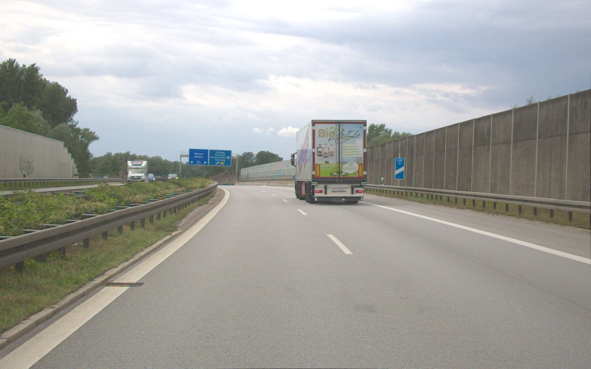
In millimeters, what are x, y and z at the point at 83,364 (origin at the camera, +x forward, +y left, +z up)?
(8430, 1679, -1459)

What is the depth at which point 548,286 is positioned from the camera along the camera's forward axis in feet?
46.1

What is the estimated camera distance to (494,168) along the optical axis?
4972 cm

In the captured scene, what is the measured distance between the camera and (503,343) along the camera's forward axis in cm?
947

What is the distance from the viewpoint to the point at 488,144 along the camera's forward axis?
5131 cm

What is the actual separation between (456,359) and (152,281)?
673 cm

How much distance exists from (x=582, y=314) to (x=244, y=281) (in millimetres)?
5024

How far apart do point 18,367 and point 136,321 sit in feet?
8.37

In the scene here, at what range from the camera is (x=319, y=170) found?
1915 inches

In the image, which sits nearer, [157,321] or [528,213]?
[157,321]

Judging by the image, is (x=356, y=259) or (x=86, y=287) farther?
(x=356, y=259)

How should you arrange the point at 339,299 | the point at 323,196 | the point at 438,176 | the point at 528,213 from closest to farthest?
the point at 339,299 → the point at 528,213 → the point at 323,196 → the point at 438,176

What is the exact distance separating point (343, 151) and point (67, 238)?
115 feet

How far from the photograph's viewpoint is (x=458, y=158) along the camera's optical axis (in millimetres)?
59465

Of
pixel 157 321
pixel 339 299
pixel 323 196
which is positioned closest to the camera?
pixel 157 321

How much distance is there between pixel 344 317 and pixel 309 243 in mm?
11771

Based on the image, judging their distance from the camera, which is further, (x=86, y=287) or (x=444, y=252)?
(x=444, y=252)

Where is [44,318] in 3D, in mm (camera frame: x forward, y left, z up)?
(10499, 2482, -1363)

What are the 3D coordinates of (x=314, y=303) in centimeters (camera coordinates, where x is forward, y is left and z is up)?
(1236, -24, -143)

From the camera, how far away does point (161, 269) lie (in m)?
16.4

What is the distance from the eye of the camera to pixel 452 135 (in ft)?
203

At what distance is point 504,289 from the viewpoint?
1380 cm

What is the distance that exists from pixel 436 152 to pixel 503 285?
175 ft
